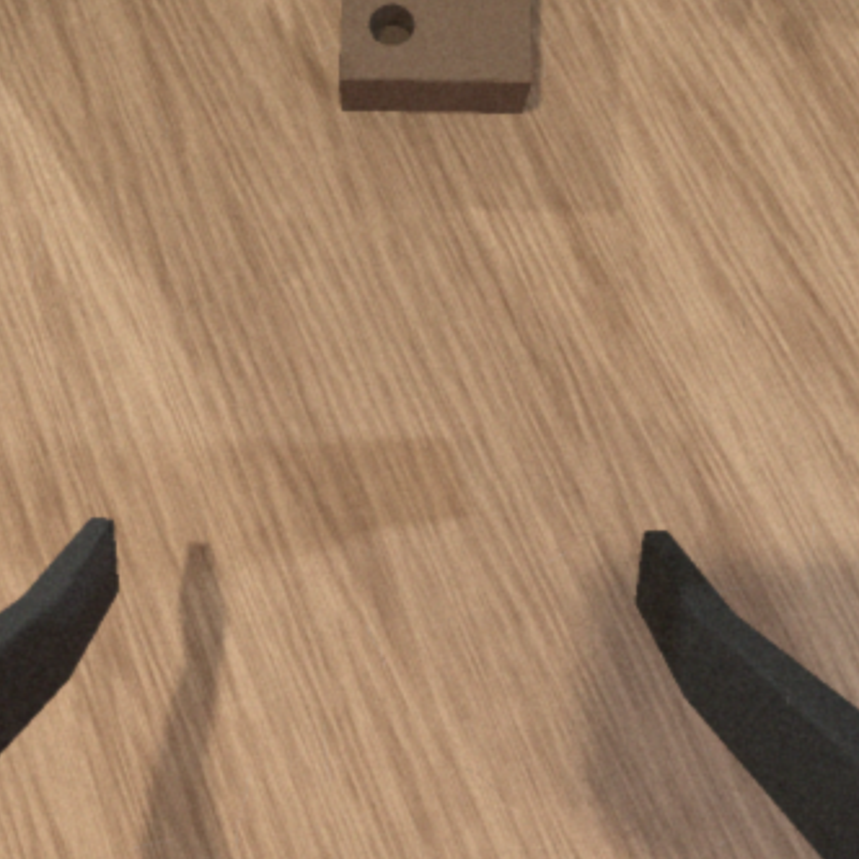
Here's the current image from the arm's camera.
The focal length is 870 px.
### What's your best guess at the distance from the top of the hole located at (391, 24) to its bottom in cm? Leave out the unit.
1.0

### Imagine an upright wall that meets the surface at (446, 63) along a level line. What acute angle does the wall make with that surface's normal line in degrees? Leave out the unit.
0

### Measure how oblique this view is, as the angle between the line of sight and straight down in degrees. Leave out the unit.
8

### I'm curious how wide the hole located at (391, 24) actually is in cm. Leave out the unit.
1.2

